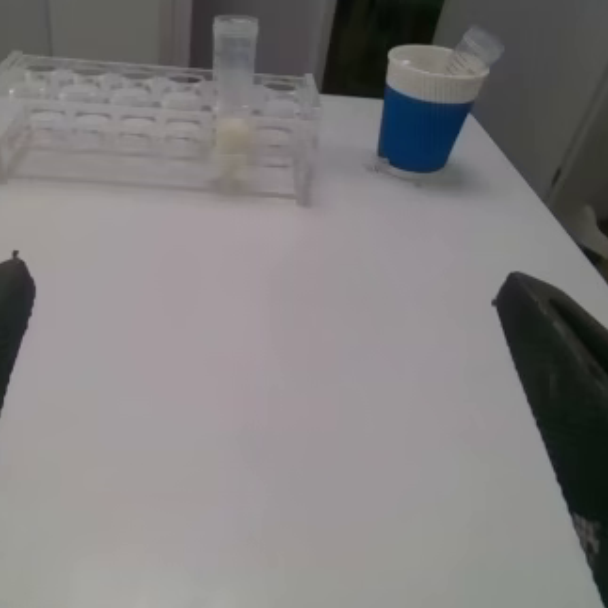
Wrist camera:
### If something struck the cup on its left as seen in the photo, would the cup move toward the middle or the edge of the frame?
the edge

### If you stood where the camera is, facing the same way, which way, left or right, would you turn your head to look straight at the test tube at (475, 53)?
right

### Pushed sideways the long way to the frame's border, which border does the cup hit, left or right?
left

